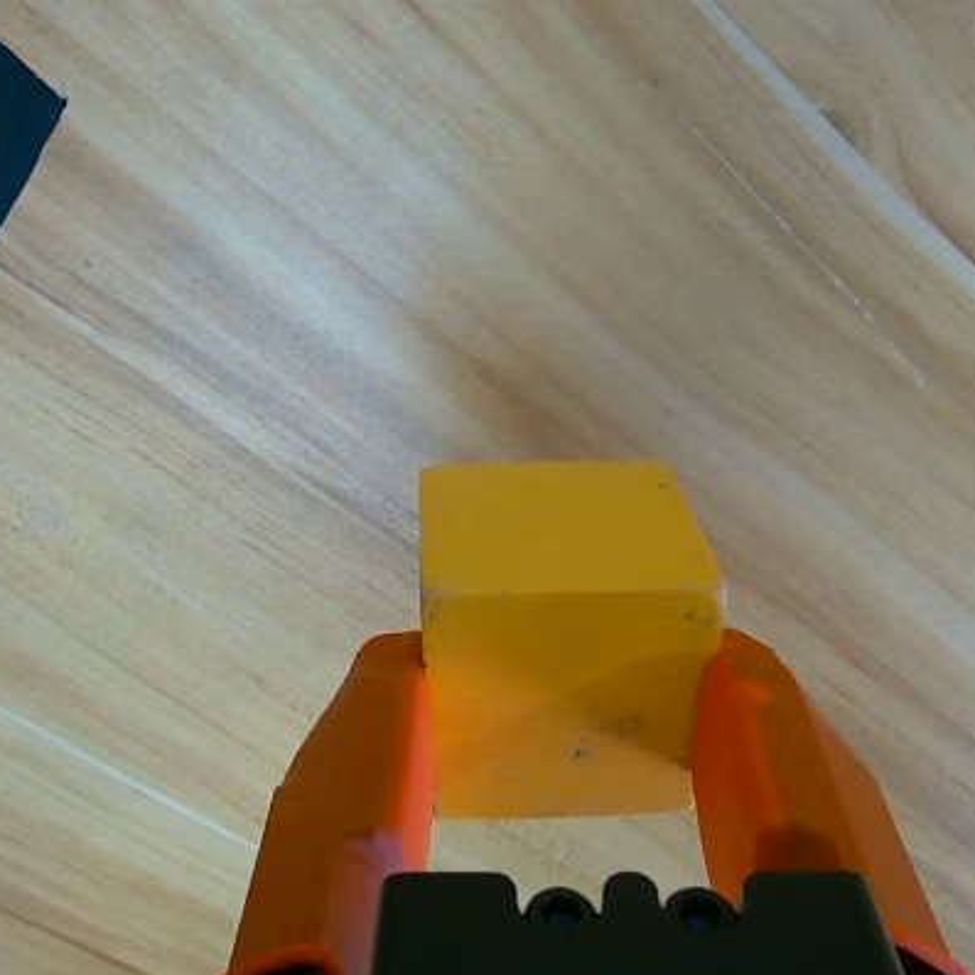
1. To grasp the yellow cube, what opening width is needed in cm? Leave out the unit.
4.0
